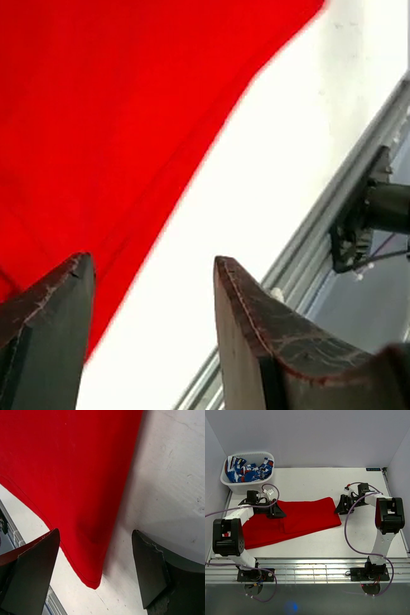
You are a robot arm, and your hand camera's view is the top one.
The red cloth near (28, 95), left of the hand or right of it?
left
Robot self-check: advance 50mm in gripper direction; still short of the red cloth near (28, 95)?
Yep
